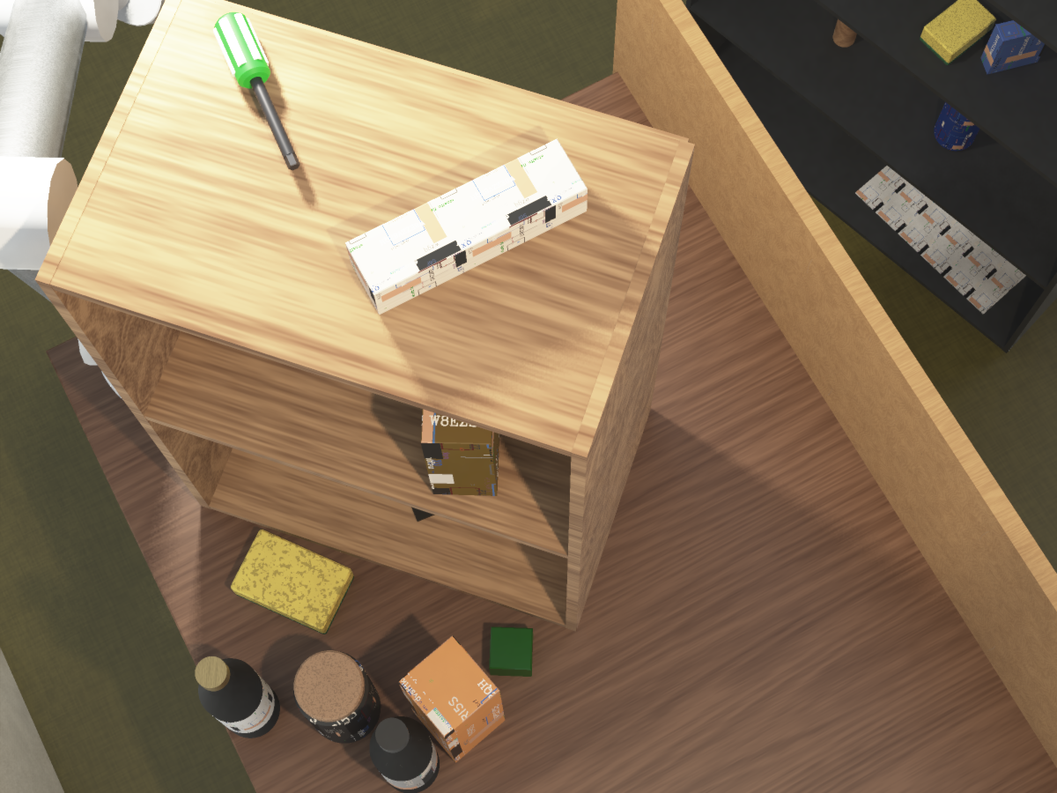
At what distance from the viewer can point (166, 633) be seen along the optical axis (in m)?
2.70

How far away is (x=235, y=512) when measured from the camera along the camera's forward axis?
1889mm

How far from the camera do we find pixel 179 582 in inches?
73.86

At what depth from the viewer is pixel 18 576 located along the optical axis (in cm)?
273.5

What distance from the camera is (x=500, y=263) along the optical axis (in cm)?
129.4

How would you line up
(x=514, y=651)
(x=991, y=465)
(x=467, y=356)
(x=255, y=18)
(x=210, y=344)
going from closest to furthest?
(x=467, y=356) → (x=255, y=18) → (x=210, y=344) → (x=514, y=651) → (x=991, y=465)

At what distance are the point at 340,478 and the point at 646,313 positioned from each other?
35.7cm

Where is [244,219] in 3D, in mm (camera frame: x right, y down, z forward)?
(-215, -134, 1309)

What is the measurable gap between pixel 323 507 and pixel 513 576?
0.728 ft

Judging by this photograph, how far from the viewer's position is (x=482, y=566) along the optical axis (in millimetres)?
1865

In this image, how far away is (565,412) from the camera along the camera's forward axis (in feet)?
4.12

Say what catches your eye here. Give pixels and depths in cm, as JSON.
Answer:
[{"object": "jar", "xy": [336, 696], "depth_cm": 168.1}]

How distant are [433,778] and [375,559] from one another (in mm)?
244

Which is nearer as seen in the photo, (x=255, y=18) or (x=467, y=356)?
(x=467, y=356)

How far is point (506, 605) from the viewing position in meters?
1.85

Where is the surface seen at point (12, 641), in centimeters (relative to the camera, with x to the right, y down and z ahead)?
(-80.7, 38.4, 270.1)

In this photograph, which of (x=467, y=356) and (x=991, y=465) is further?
(x=991, y=465)

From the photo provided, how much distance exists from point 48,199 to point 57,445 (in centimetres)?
150.1
